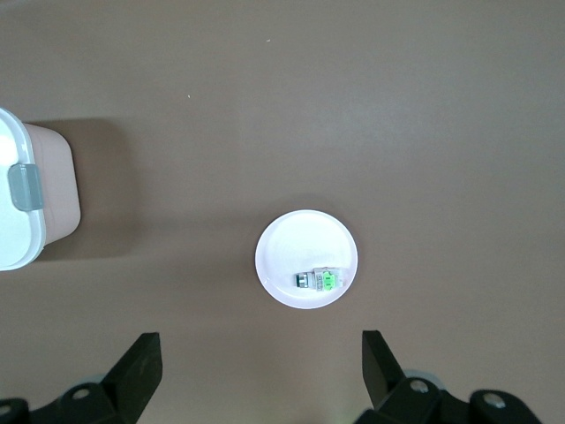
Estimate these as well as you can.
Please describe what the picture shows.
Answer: The picture shows a small object with clear, green and metallic parts resting on a round white dish on a plain greyish-brown surface, with part of a white lidded container at the left and two black gripper fingers at the bottom edge.
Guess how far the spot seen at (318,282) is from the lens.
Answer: Looks like 612 millimetres.
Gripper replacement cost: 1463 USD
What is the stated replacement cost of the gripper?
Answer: The stated replacement cost of the gripper is 1463 USD.
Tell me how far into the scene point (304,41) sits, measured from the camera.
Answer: It's about 579 millimetres away.
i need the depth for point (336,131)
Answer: Estimated at 599 millimetres.
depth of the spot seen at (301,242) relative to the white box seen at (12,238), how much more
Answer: Just about 140 millimetres.
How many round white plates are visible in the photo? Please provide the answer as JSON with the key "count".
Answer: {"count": 1}
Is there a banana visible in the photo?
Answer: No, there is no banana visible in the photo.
